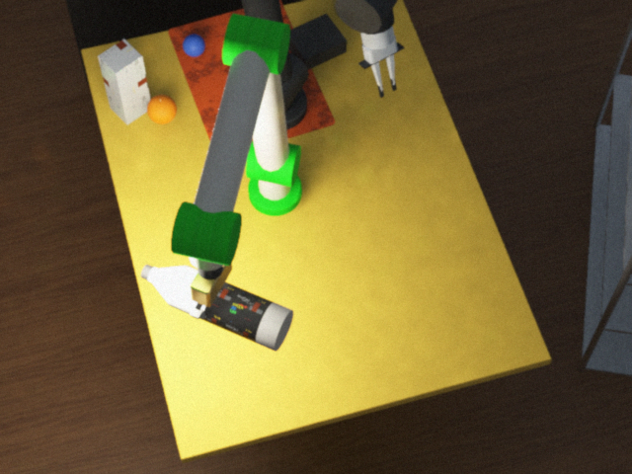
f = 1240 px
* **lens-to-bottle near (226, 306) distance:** 2.40 meters
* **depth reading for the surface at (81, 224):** 3.61 meters
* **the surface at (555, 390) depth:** 3.37 meters
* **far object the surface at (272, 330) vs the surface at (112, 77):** The surface at (112, 77)
